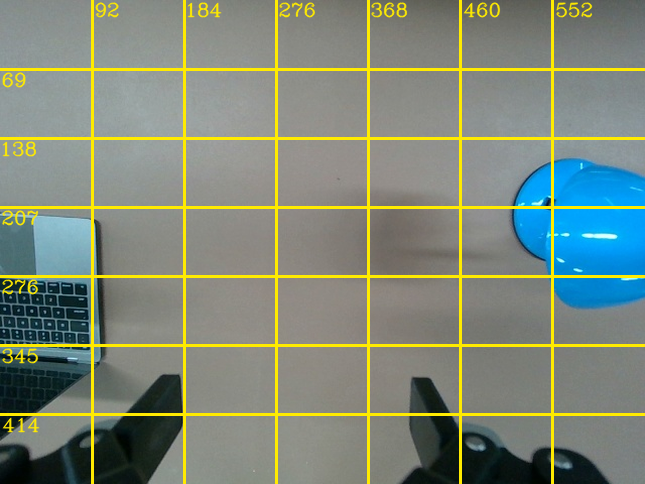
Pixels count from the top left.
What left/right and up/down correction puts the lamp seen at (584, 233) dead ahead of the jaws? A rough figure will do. Right 21 cm / up 5 cm.
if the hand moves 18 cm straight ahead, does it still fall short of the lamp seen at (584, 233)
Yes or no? No.
